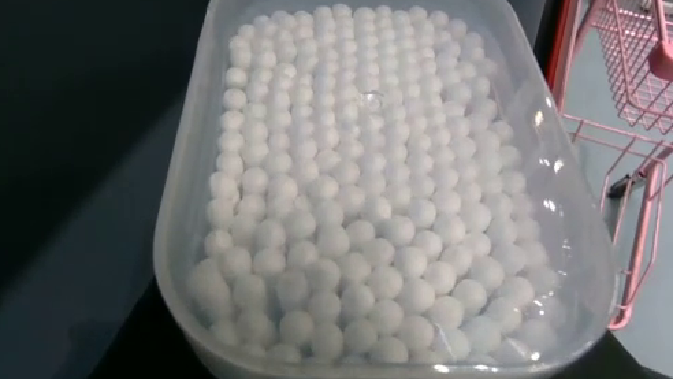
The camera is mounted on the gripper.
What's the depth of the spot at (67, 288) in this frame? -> Roughly 14.5 cm.
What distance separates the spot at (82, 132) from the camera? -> I'd say 18.5 cm.
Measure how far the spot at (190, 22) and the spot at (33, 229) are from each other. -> Around 13.5 cm, point to point.
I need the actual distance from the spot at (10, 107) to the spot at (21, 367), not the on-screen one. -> Close to 11.4 cm.
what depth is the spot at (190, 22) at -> Somewhere near 23.8 cm.
